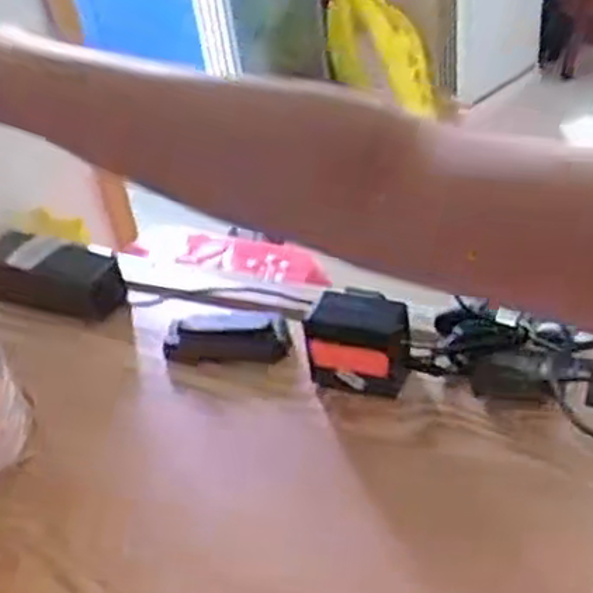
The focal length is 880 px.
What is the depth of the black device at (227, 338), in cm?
76.3
